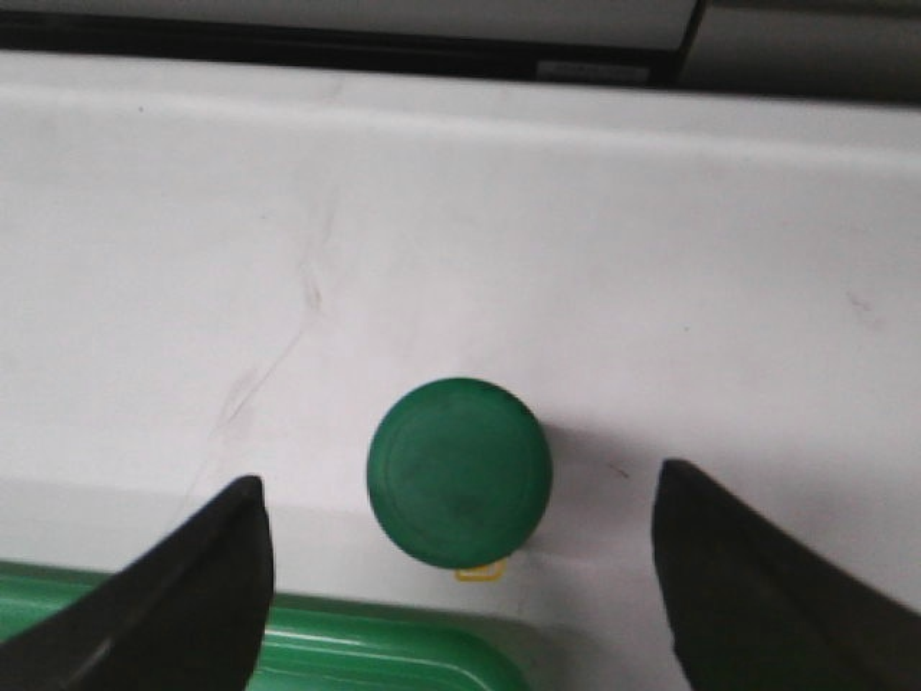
estimated width of the green button (cm) ... 4
